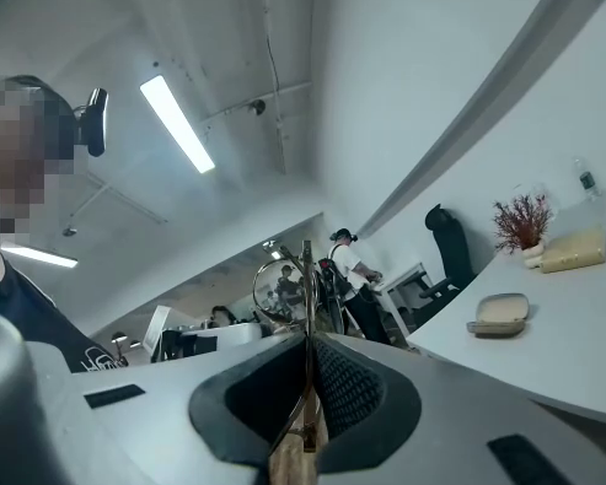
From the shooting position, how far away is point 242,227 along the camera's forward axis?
119.62 inches

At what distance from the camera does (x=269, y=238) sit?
3.01 m

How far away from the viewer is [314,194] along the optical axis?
10.462ft

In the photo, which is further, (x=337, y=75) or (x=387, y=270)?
(x=387, y=270)

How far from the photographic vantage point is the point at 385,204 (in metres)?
1.82

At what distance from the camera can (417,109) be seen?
35.40 inches

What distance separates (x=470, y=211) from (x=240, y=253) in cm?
295.2

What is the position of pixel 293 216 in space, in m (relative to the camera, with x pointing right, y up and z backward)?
(-0.165, 0.430, -3.083)

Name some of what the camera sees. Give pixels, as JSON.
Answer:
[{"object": "glasses", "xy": [305, 284]}]

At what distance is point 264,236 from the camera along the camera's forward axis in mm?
2996

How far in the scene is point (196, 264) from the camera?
289.0cm

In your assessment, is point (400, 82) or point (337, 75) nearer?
point (400, 82)

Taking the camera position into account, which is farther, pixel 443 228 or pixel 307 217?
pixel 307 217

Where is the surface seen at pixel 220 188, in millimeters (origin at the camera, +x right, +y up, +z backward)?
(-1462, 958, -3118)

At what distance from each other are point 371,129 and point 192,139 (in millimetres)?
1652

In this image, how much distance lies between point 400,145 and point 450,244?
832mm

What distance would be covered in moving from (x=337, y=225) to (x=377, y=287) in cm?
141.3

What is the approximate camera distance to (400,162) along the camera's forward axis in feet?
4.23
